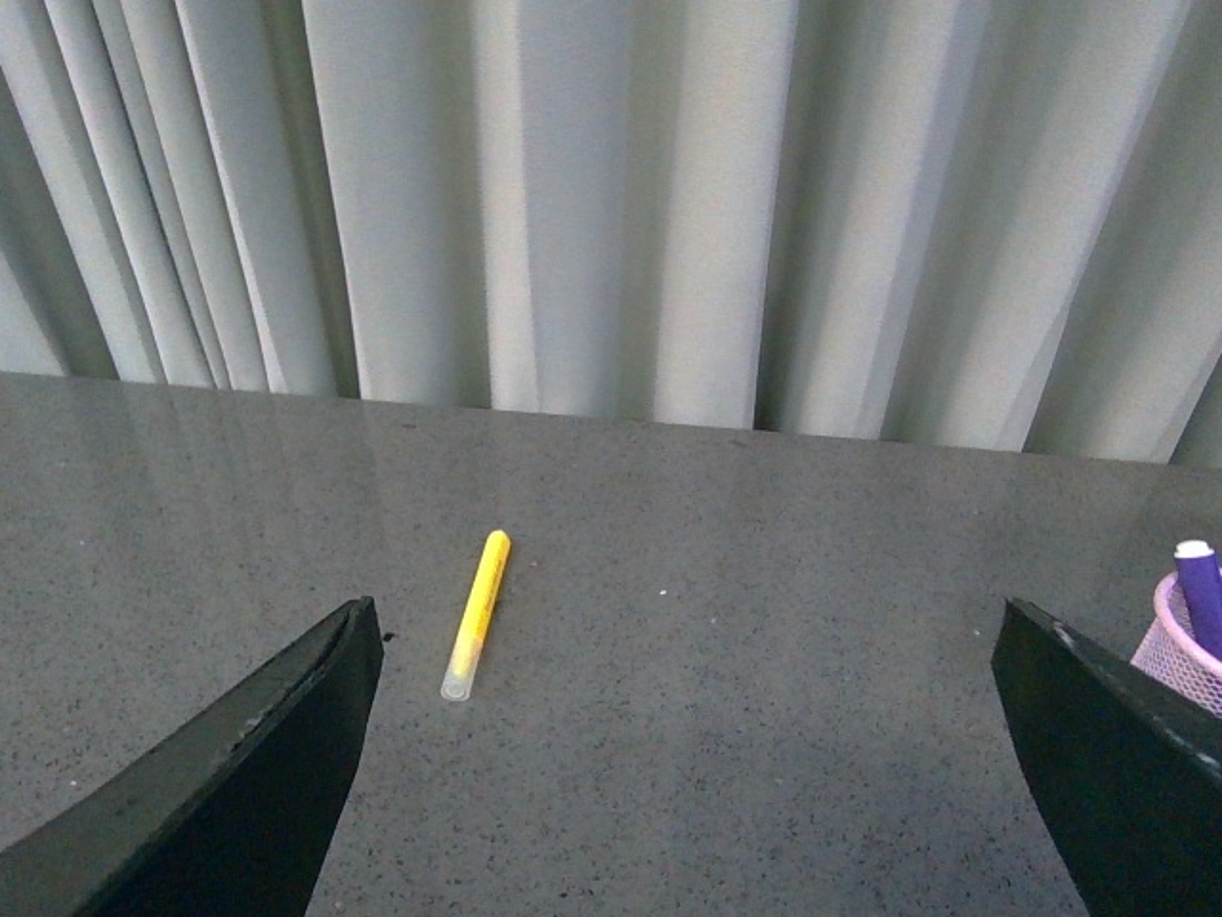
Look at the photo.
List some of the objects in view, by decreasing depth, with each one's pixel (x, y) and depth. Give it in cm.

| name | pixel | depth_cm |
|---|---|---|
| white curtain | [986, 224] | 59.3 |
| yellow marker | [472, 629] | 42.8 |
| pink mesh cup | [1169, 652] | 34.5 |
| purple marker | [1200, 577] | 33.9 |

